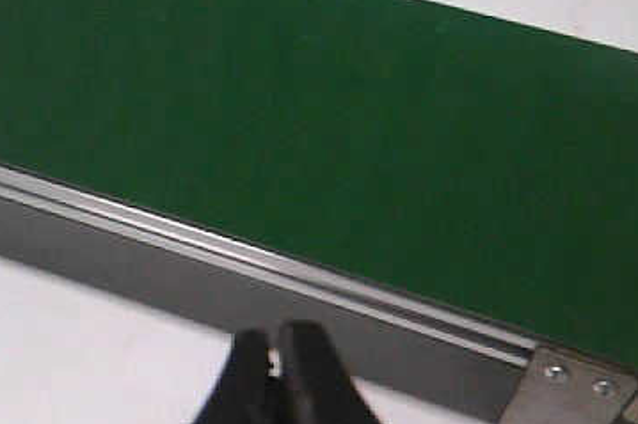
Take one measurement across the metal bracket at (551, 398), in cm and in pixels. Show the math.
Physical size ≈ 3.3 cm
Edges: (517, 386), (612, 421)
Size in the image = √((612 - 517)² + (421 - 386)²) = 101 px
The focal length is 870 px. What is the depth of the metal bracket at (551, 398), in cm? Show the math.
Distance = focal length · physical size / size in the image = 870 · 3.3 / 101 = 28.4 cm
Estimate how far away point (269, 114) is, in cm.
34.4
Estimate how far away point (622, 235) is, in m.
0.31
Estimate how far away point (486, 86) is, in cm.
35.5
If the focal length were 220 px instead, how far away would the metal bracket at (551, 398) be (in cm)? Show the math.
Distance = focal length · physical size / size in the image = 220 · 3.3 / 101 = 7.2 cm
